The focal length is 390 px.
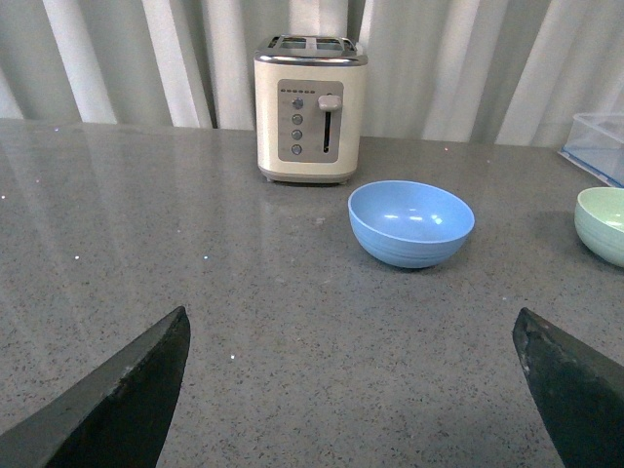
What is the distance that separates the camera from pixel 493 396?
0.286 m

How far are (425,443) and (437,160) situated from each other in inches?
21.34

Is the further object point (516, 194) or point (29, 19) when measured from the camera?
point (29, 19)

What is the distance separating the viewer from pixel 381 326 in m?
0.344

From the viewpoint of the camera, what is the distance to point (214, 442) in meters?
0.250

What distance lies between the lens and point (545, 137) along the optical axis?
783mm

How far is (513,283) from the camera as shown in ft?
1.321

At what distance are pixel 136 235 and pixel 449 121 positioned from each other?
613 mm

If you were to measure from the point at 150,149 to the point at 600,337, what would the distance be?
0.691 metres

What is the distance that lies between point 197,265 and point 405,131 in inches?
21.75

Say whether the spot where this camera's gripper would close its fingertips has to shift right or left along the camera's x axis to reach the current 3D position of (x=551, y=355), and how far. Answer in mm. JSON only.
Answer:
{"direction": "right", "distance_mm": 44}

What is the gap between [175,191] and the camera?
0.554 meters

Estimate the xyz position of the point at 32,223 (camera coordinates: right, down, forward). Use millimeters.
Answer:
(-338, -20, 466)

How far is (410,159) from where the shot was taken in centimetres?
69.6

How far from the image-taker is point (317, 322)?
344 mm

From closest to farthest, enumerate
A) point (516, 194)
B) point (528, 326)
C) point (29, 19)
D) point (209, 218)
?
point (528, 326)
point (209, 218)
point (516, 194)
point (29, 19)

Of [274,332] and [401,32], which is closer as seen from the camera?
[274,332]

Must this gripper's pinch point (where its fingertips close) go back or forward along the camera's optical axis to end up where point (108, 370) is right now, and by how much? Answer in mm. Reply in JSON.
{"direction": "back", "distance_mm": 27}

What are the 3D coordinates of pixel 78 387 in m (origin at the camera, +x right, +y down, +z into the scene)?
(-0.042, 0.027, 0.070)

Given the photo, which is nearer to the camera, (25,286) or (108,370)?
(108,370)

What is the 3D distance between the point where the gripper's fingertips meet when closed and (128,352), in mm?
52

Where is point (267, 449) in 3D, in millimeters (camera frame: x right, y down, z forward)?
(-28, 135, 248)

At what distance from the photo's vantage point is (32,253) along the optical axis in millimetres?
416

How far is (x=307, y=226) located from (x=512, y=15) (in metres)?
0.540

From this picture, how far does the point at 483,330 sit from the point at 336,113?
0.317 metres

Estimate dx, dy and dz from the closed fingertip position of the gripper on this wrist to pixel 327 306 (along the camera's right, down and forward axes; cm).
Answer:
(0.5, 4.1, 26.0)

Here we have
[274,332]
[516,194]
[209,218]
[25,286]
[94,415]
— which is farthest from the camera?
[516,194]
